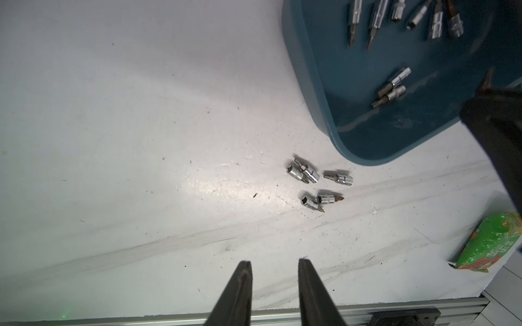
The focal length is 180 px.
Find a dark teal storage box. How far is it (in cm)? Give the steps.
Pixel: (341, 72)
Opposite edges: (401, 21), (401, 154)
Size in pixels = 154 - 21 = 133 px
Physical size ≈ 12.7 cm
Distance from the camera = focal length * physical size / size in pixels = 180 * 12.7 / 133 = 17.2 cm
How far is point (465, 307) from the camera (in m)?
0.435
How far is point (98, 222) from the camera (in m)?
0.185
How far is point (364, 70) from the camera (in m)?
0.187
